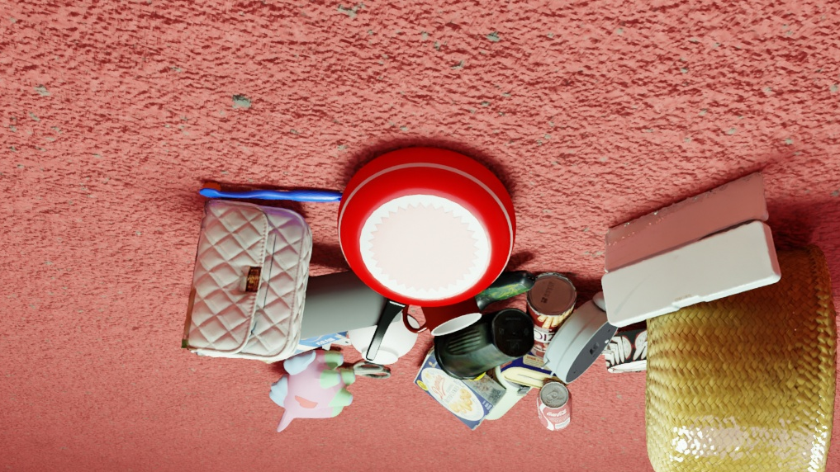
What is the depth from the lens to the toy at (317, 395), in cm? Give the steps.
Edges: (270, 398), (355, 374)
True size across the line of sight ≈ 16.2 cm
Size in pixels = √((355 - 270)² + (398 - 374)²) = 88 px
Focal length ≈ 760 px
Depth = focal length × true size / size in pixels = 760 × 16.2 / 88 = 139.9 cm
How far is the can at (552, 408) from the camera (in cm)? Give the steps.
Edges: (554, 379), (554, 430)
True size across the line of sight ≈ 7.9 cm
Size in pixels = 430 - 379 = 51 px
Depth = focal length × true size / size in pixels = 760 × 7.9 / 51 = 117.7 cm
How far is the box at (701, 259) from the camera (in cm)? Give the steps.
Edges: (601, 280), (771, 231)
True size across the line of sight ≈ 19.8 cm
Size in pixels = √((771 - 601)² + (280 - 231)²) = 177 px
Depth = focal length × true size / size in pixels = 760 × 19.8 / 177 = 85.0 cm
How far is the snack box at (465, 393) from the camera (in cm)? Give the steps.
Edges: (424, 358), (490, 411)
True size across the line of sight ≈ 14.8 cm
Size in pixels = √((490 - 424)² + (411 - 358)²) = 85 px
Depth = focal length × true size / size in pixels = 760 × 14.8 / 85 = 132.3 cm
